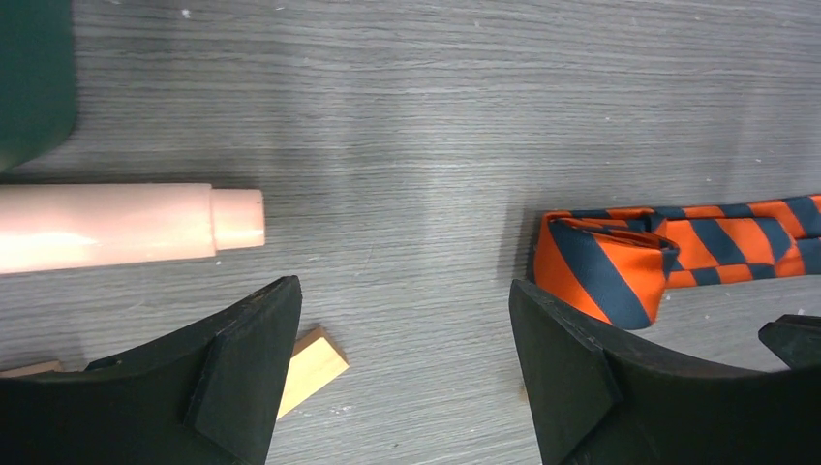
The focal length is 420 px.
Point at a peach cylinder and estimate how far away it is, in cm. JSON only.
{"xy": [73, 225], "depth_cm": 15.1}
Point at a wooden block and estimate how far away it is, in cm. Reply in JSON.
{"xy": [318, 365], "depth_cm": 21.7}
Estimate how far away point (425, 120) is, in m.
0.210
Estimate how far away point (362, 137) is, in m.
0.203
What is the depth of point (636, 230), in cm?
25.4
